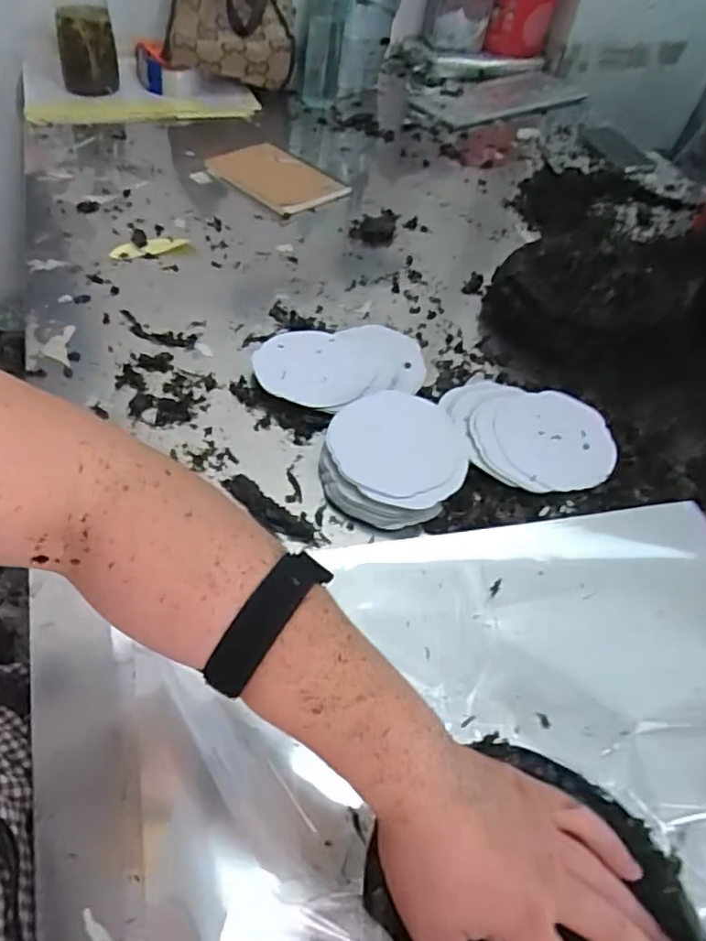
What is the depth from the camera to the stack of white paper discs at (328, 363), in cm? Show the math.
Edge pixels: (254, 375), (424, 361)
Actual span across the view ≈ 19.9 cm
Apparent span = √((424 - 254)² + (375 - 361)²) = 171 px
Focal length ≈ 610 px
Distance = focal length · actual span / apparent span = 610 · 19.9 / 171 = 71.0 cm
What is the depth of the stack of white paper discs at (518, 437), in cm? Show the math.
Edge pixels: (439, 406), (611, 432)
Actual span across the view ≈ 19.0 cm
Apparent span = √((611 - 439)² + (432 - 406)²) = 174 px
Distance = focal length · actual span / apparent span = 610 · 19.0 / 174 = 66.6 cm
